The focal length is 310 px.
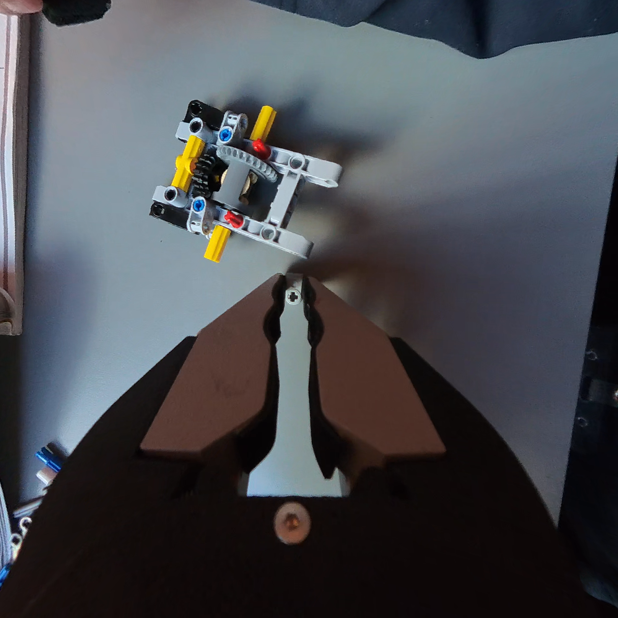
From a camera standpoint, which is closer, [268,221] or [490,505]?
[490,505]

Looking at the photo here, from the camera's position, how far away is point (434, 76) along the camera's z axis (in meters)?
0.15

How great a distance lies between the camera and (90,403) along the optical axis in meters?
0.16

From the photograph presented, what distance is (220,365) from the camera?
0.08 meters

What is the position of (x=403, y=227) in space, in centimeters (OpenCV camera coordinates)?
(4.5, -4.0, 15.2)

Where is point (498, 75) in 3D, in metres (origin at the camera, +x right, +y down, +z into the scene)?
(0.088, -0.109, 0.148)

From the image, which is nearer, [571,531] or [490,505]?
[490,505]

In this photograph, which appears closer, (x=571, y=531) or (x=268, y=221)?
(x=268, y=221)

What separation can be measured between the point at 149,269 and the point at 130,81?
0.322ft

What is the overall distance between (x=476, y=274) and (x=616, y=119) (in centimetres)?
9.1

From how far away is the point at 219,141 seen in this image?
14.0 centimetres

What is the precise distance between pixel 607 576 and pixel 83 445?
14.11 inches

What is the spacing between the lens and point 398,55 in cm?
14.9

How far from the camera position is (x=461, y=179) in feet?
0.49

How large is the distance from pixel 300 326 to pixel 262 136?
0.09 metres

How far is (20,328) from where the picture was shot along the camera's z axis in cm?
16.0

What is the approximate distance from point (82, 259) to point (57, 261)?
0.01 metres

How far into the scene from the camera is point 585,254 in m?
0.15

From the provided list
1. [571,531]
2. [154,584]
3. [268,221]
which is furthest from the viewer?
[571,531]

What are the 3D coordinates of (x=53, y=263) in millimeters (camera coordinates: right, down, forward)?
(-139, -25, 160)

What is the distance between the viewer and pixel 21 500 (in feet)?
0.54

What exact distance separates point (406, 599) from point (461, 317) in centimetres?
13.0

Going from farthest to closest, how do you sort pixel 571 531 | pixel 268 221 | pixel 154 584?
pixel 571 531 → pixel 268 221 → pixel 154 584
